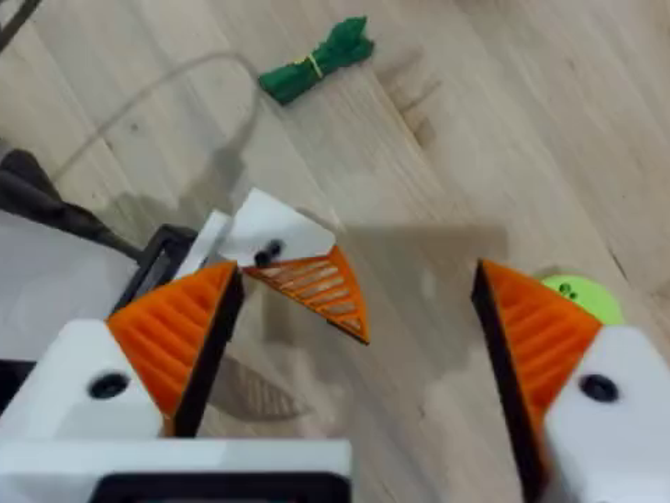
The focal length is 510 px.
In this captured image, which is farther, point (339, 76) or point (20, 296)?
point (339, 76)

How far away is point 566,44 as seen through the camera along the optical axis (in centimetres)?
43.3

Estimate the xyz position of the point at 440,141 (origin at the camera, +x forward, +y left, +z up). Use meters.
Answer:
(0.439, -0.091, 0.095)

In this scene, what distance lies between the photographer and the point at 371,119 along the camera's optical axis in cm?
44.1

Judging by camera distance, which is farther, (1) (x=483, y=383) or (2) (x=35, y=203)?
(1) (x=483, y=383)

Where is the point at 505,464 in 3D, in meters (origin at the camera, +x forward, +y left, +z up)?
(0.444, -0.149, -0.185)

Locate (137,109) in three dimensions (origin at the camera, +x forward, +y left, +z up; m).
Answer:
(0.450, 0.173, 0.125)

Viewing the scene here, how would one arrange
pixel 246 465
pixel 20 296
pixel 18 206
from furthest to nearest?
pixel 18 206 → pixel 20 296 → pixel 246 465

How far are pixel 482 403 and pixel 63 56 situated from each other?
47.7 cm

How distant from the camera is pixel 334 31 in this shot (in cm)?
42.2

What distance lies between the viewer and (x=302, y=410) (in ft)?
1.478

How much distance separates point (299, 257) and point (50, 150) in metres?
0.307

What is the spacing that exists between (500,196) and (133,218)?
1.054 feet

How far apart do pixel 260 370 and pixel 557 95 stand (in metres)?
0.351

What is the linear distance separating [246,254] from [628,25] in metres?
0.391

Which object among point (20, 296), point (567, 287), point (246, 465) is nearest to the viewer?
point (246, 465)

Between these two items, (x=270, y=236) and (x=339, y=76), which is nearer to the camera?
(x=270, y=236)

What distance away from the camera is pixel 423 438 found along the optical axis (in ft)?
1.465

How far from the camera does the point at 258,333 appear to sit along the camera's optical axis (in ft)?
1.478

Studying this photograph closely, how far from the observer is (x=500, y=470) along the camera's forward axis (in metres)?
0.444

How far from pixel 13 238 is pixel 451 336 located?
340mm

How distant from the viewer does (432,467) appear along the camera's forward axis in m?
0.447

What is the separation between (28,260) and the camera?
0.212m
